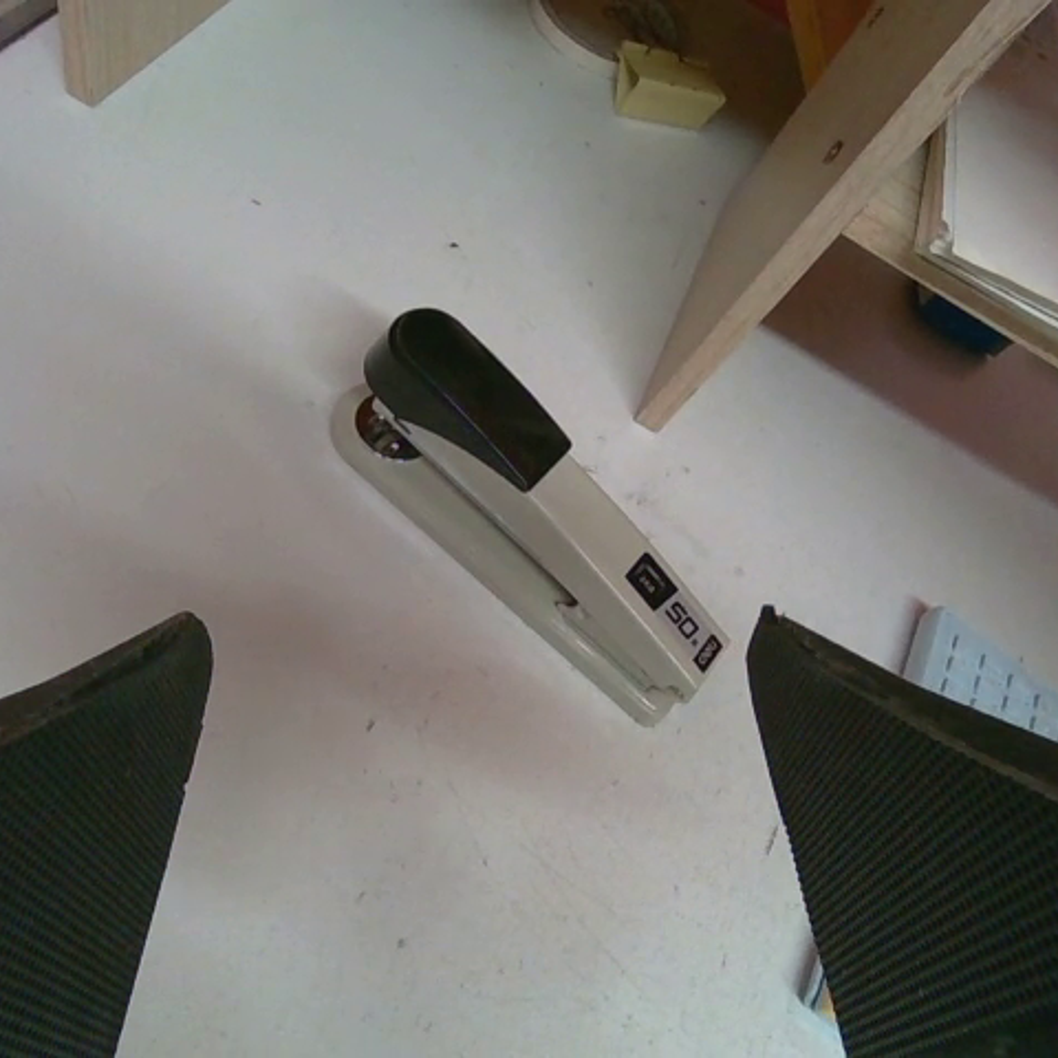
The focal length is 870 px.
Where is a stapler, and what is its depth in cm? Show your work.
Position in the image: (446, 430)
Edges: (367, 355), (697, 685)
Size in pixels = √((697 − 367)² + (685 − 355)²) = 467 px
Actual size ≈ 14.1 cm
Distance from the camera = focal length × actual size ÷ size in pixels = 870 × 14.1 ÷ 467 = 26.3 cm
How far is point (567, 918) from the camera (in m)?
0.251
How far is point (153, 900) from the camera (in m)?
0.126
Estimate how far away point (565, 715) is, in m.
0.279
